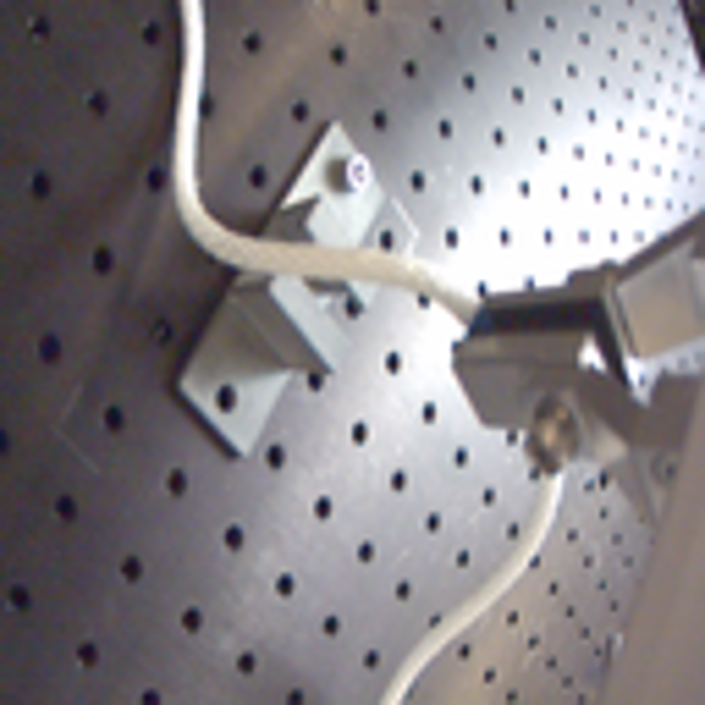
Q: Which one is less deep in the scene, the point at (349, 432) or the point at (140, 90)?
A: The point at (140, 90).
Q: Does the point at (68, 415) lie beyond 26 cm of the camera?
A: No.
Q: Of the two, the point at (195, 487) and the point at (96, 41), which one is farther back?
A: The point at (195, 487).
Q: distance camera the point at (156, 437)
[centimeters] A rough figure will do.
A: 17 cm.
Q: Camera-to-point at (184, 305) range, in centimeters? A rough figure will do.
A: 17 cm.
